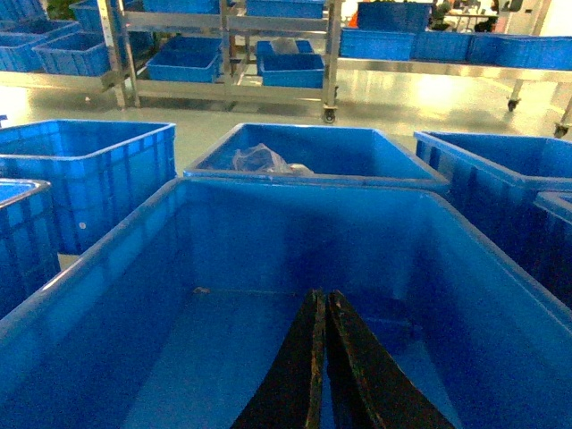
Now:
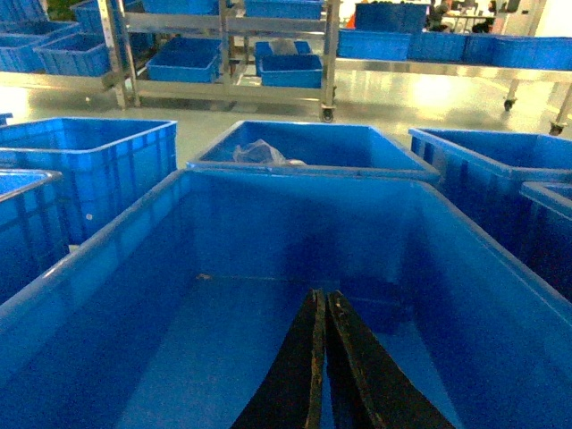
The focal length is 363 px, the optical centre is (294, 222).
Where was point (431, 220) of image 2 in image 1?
[442, 235]
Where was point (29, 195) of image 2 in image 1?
[13, 208]
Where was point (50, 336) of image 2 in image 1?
[22, 380]
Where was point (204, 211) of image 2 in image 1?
[201, 222]
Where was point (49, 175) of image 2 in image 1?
[37, 185]
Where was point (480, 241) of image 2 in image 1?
[499, 264]
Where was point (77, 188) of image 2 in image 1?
[69, 196]
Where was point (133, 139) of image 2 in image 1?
[129, 144]
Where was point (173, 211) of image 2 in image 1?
[168, 224]
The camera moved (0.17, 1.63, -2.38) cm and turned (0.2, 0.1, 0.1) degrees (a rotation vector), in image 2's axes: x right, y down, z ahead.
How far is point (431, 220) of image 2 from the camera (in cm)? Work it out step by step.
Match in image 1: (442, 235)
Lens distortion: small
Without the rotation = (442, 235) rotated by (-0.2, -0.1, -0.1) degrees = (441, 236)
Parallax in y = 236 − 220 = 16 px
Pixels from centre = 236 − 222 = 14 px
Depth = (focal length × move down − pixels from centre × move ahead) / parallax = (363 × 1.63 − 14 × (-2.38)) / 16 = (591.69 − (-33.32)) / 16 = 625.01 / 16 = 39.1 cm
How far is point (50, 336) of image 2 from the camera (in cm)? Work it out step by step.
Match in image 1: (22, 380)
Lens distortion: small
Without the rotation = (22, 380) rotated by (-0.2, -0.1, -0.1) degrees = (21, 382)
Parallax in y = 382 − 336 = 46 px
Pixels from centre = 382 − 222 = 160 px
Depth = (focal length × move down − pixels from centre × move ahead) / parallax = (363 × 1.63 − 160 × (-2.38)) / 46 = (591.69 − (-380.8)) / 46 = 972.49 / 46 = 21.1 cm
